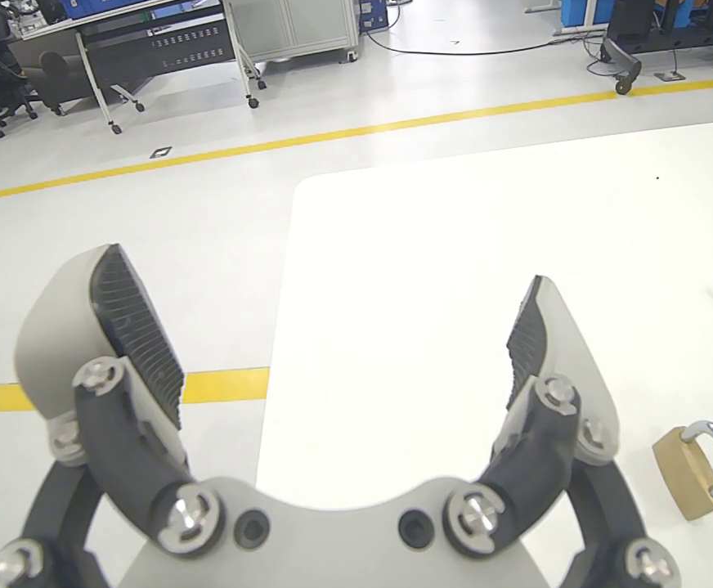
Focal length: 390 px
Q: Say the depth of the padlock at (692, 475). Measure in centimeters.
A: 22.0 centimeters.
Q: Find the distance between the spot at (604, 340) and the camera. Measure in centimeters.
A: 30.8 centimeters.
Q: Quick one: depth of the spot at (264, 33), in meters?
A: 2.722 meters.
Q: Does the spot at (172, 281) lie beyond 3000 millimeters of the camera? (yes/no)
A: No.
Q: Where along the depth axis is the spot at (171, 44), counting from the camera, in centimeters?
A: 241.1 centimeters.
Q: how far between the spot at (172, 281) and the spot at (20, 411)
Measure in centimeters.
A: 63.3 centimeters.
